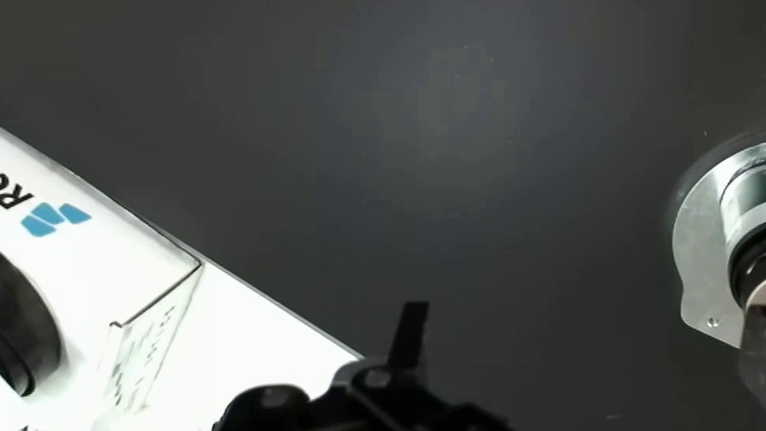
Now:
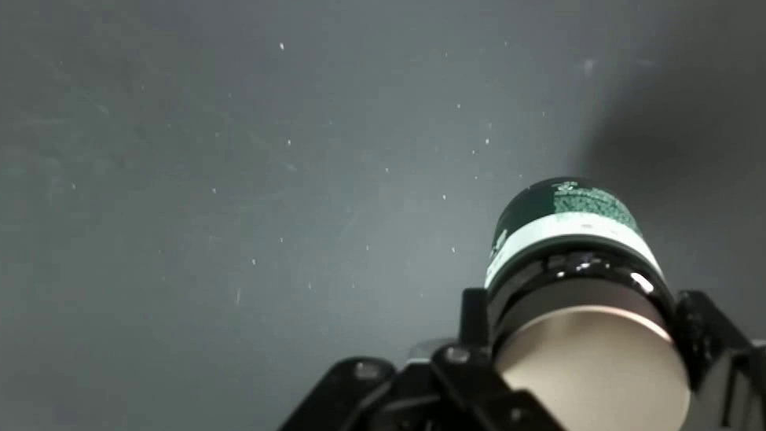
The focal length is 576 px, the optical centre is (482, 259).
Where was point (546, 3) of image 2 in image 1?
out of view
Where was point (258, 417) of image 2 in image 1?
[279, 86]
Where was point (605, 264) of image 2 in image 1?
moved
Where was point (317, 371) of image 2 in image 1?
[334, 22]
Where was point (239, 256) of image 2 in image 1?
out of view
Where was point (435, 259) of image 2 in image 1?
out of view
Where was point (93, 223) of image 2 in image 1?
out of view
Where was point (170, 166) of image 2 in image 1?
out of view
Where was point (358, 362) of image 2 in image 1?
on the gripper
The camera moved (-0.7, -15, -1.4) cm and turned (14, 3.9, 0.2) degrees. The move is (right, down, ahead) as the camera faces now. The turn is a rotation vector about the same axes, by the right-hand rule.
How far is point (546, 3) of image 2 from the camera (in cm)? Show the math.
Match in image 1: out of view, so can't triangulate
Depth ≈ 32.7 cm
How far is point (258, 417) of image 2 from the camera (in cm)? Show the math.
Match in image 1: (279, 86)
Lens distortion: small
Corrected for the turn = (279, 86) rotated by (-14, -3.9, -0.2) degrees = (243, 230)
Disparity in y = 230 - 417 = -187 px
Pixels from centre = 230 - 259 = -29 px
Depth = (focal length * move down - pixels from centre * move ahead) / disparity = (576 * (-15) - (-29) * (-1.4)) / (-187) = (-8640 - 40.6) / (-187) = -8680.6 / (-187) = 46.4 cm
